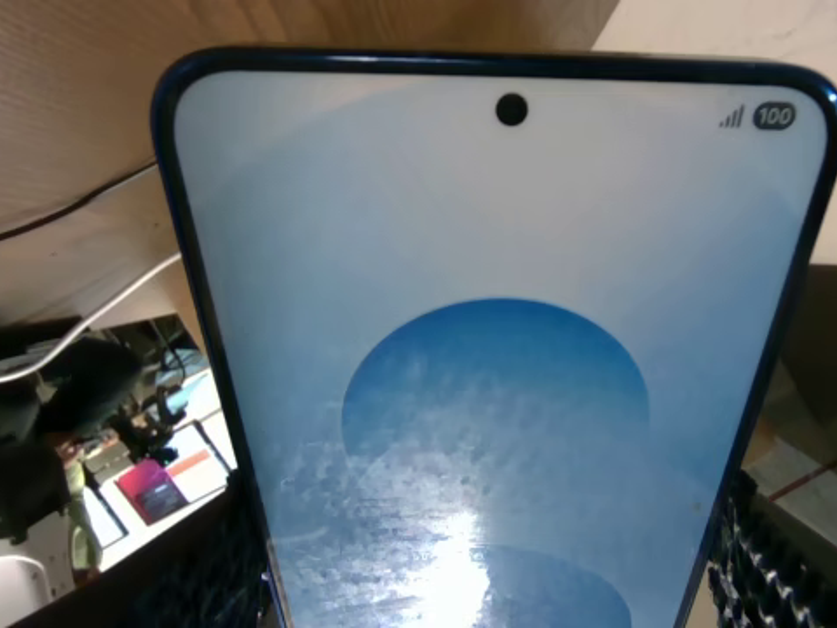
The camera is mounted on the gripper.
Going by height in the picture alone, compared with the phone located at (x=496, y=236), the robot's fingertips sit lower.
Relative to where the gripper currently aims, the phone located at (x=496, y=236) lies 1 mm to the right and 52 mm up.
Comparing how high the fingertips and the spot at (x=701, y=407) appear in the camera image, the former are lower.
